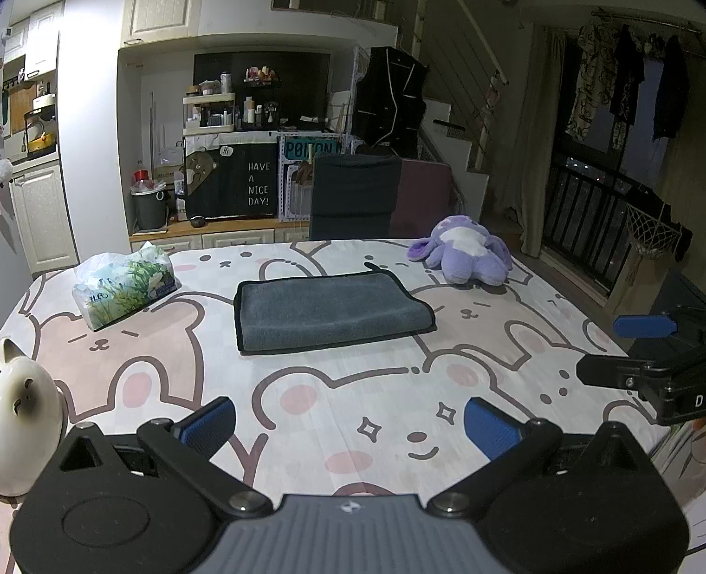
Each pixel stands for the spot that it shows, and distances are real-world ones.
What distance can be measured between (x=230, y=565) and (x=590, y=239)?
10.578ft

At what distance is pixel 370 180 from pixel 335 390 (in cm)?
114.1

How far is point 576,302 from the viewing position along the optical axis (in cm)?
227.4

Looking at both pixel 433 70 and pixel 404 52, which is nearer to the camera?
pixel 404 52

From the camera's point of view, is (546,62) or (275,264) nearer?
(275,264)

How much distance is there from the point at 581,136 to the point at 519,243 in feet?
4.45

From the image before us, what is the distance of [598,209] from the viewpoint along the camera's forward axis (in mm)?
2345

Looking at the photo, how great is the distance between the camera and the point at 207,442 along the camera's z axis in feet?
0.35

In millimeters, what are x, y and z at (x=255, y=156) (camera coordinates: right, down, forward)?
(-616, -843, 2054)

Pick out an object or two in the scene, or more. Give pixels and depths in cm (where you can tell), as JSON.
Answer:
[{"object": "purple plush", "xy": [466, 256], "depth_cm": 67.3}, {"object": "table", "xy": [332, 394], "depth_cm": 41.2}, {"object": "cat figurine", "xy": [18, 415]}, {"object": "towel", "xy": [327, 309], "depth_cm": 54.7}, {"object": "tissue pack", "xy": [125, 288], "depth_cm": 46.7}]

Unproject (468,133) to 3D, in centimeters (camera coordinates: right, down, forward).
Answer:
(85.4, -115.8, 230.9)

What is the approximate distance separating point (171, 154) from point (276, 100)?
0.87 m

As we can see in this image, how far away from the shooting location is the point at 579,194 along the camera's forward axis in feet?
8.23

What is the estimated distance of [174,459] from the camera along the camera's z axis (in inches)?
2.68

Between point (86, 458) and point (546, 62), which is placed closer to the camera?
point (86, 458)

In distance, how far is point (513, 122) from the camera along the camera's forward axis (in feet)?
8.96

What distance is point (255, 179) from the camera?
2.13 meters

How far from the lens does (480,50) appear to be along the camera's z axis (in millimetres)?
1984
